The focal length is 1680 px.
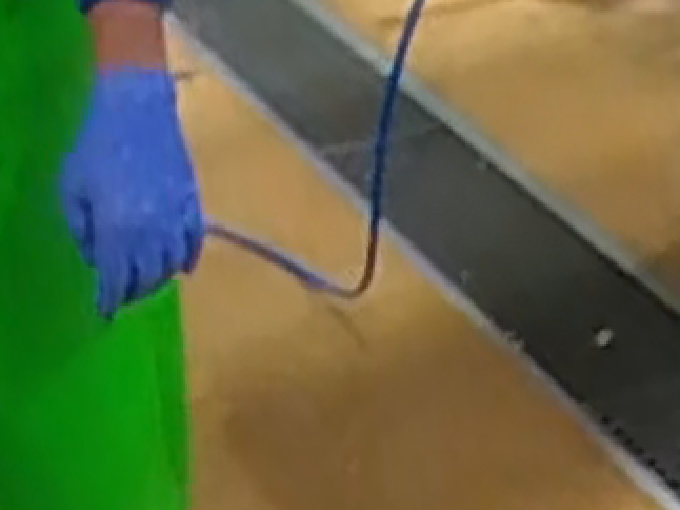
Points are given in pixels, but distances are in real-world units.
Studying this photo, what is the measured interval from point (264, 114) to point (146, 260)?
1577 mm

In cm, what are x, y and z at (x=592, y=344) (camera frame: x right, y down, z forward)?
(34.0, 12.1, 228.3)

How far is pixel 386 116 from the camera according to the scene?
9.404 feet

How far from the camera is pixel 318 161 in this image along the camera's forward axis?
2689 mm

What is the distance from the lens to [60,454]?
1.401m

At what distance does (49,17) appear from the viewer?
118.1 centimetres

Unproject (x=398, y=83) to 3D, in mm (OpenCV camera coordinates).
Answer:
(100, -295, 2934)

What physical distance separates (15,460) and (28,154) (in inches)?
11.08

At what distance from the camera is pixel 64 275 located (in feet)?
4.356

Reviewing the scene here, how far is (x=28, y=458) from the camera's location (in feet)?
4.559

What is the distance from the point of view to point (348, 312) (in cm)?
235.0

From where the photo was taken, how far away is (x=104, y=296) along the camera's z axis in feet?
3.947

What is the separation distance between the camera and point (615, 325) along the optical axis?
90.62 inches

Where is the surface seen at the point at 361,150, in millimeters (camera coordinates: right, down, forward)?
(34, -171, 2794)
